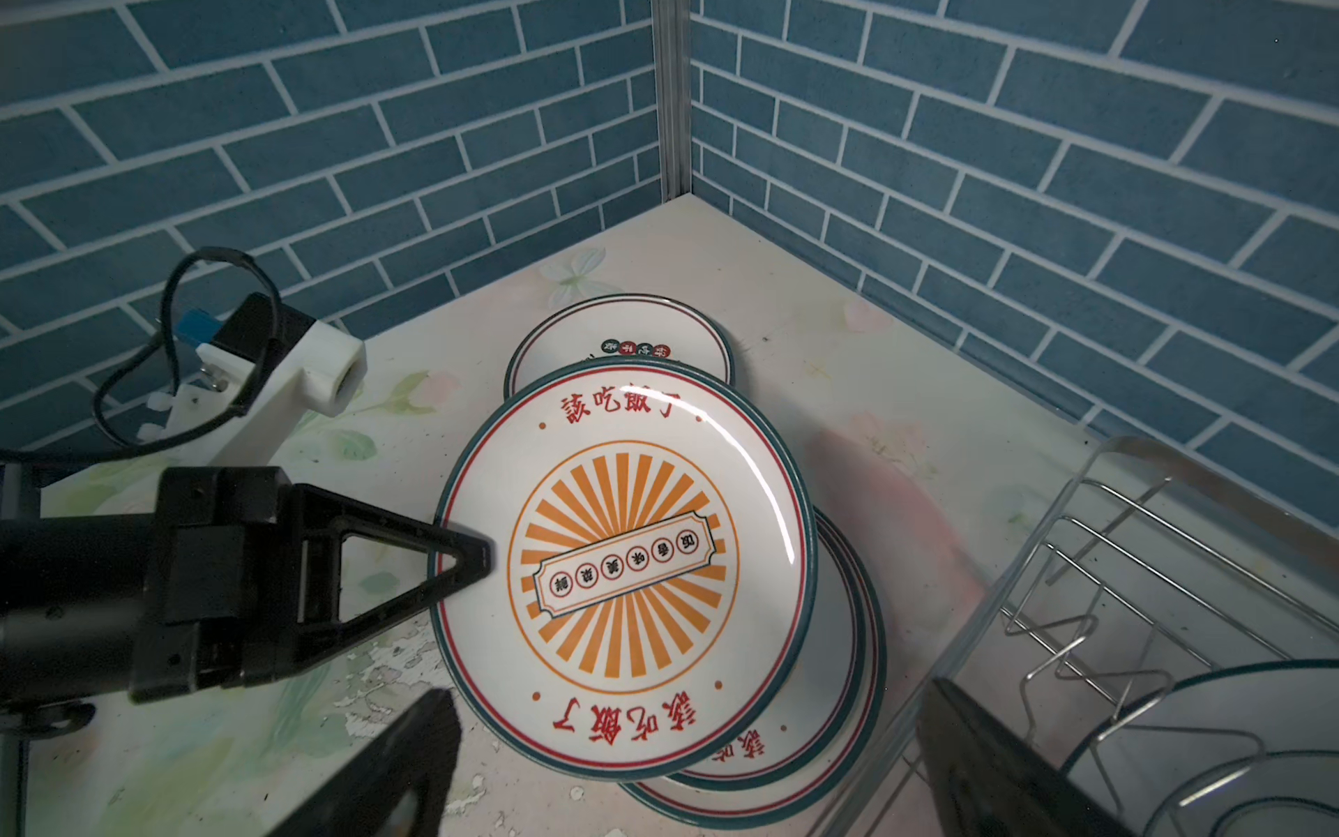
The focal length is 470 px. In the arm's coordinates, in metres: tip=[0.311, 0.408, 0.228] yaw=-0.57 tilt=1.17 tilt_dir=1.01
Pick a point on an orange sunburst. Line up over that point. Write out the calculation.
Orange sunburst: at (623, 566)
Where the gripper would land: (684, 801)
Gap right in the image ≈ -0.026 m
Gap up in the image ≈ 0.078 m
Image right, in the arm's axes = (cos(yaw), sin(yaw)) = (cos(-0.57), sin(-0.57)) = (0.842, -0.540)
Image up, in the arm's axes = (-sin(yaw), cos(yaw)) = (0.540, 0.842)
Move = gap right · image right + gap up · image up = -0.026 · (0.842, -0.540) + 0.078 · (0.540, 0.842) = (0.020, 0.080) m
Goal = tip + move = (0.311, 0.408) + (0.020, 0.080) = (0.331, 0.488) m
Distance to move = √(0.020² + 0.080²) = 0.082 m
Already lined up (within 0.02 m)? 0.082 ≥ 0.02, so no
